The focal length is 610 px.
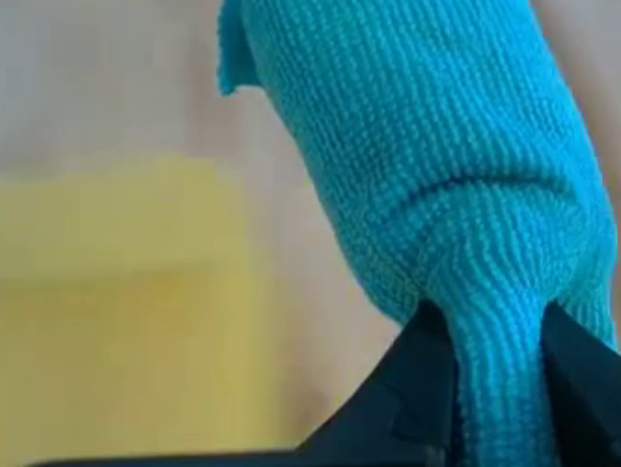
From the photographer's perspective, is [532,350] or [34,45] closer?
[532,350]

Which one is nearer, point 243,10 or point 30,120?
point 243,10

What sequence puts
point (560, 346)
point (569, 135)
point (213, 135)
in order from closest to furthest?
point (560, 346), point (569, 135), point (213, 135)

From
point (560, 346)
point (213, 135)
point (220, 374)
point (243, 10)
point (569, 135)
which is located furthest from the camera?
point (213, 135)

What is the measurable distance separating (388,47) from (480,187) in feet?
0.108

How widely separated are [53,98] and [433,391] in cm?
33.7

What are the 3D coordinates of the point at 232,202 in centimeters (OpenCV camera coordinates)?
(-3.5, -1.4, 29.5)

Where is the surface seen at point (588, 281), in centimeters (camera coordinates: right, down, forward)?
(4.8, 0.8, 9.8)

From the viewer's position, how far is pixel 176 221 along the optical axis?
0.977 ft

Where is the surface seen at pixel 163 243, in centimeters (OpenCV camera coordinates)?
(-6.5, 0.5, 29.4)

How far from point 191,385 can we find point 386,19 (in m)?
0.188

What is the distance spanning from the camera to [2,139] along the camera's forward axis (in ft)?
1.154

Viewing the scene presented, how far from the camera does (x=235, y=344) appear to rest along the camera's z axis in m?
0.262

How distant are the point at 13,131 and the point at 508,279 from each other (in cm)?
32.9

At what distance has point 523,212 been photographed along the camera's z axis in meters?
0.091

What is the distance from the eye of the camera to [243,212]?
29.1cm

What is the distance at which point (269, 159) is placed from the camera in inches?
11.85

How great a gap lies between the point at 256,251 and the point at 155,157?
0.262 feet

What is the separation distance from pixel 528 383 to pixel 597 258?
0.113ft

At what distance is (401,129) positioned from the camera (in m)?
0.101

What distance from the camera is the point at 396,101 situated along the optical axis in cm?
10.4

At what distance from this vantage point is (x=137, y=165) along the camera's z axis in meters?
0.320

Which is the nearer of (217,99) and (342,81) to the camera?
(342,81)
